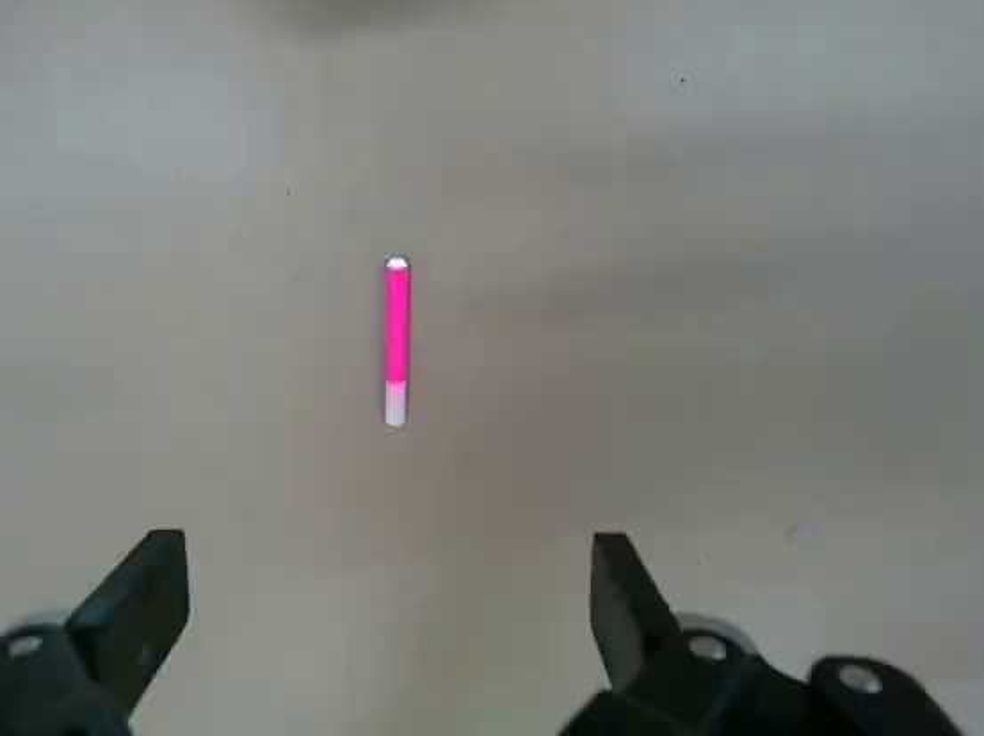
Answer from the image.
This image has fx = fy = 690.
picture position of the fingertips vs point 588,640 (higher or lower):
higher
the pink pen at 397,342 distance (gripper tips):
38 centimetres
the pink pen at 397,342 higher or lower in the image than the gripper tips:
higher
